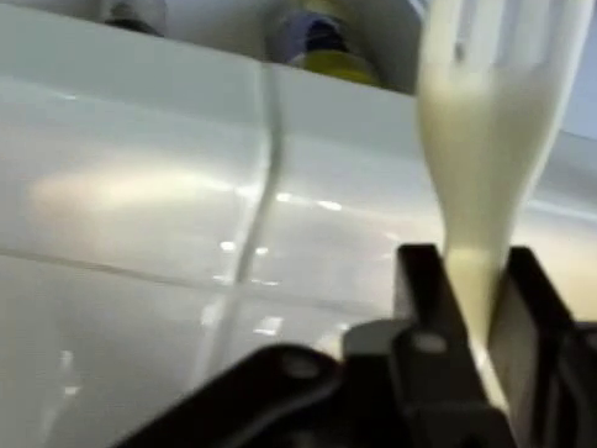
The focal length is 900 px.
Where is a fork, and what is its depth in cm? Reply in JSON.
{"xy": [492, 89], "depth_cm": 16.3}
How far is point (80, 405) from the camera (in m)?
0.304
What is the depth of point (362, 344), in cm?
13.8
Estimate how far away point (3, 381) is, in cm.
29.4
